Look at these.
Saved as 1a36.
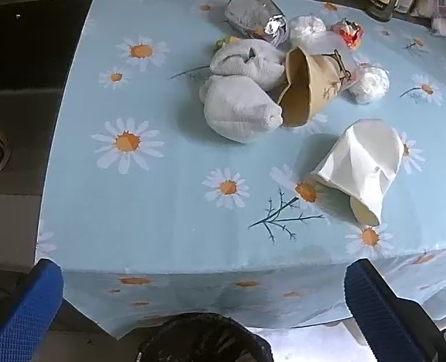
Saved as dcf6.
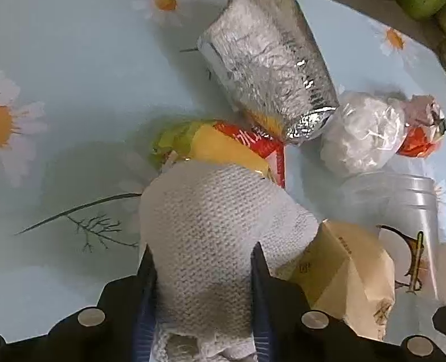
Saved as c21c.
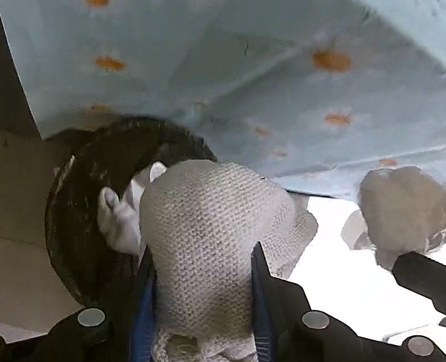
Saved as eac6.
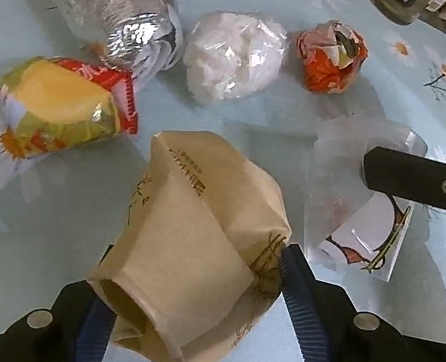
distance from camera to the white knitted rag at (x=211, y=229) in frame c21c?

10.1 centimetres

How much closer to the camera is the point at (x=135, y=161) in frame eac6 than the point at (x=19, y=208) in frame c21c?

61.0 centimetres

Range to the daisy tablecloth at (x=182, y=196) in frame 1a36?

30.3 centimetres

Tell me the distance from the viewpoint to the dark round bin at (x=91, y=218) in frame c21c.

48.6 centimetres

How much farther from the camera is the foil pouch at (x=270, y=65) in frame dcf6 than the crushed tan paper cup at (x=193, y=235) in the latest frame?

6.8 centimetres

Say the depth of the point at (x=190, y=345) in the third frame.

9.8 centimetres

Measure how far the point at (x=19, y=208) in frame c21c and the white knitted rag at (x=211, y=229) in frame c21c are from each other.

84.9 centimetres

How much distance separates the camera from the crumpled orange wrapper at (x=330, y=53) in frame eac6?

18.9 centimetres

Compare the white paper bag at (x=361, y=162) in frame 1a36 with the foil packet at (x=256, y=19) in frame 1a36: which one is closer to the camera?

the white paper bag

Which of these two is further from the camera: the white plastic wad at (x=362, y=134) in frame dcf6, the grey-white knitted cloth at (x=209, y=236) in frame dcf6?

the white plastic wad

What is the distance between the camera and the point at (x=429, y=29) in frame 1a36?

56.2 centimetres

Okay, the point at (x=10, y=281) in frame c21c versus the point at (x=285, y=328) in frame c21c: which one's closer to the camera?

the point at (x=285, y=328) in frame c21c

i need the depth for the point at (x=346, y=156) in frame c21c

37.2 centimetres

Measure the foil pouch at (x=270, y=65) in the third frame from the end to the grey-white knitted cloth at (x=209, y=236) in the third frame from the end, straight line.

9.7 centimetres

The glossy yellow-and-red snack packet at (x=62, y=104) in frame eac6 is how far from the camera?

14.6 centimetres

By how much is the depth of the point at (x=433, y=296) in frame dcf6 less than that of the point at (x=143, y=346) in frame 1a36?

35.7 centimetres

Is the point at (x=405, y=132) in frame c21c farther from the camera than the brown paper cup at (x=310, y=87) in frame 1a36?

no

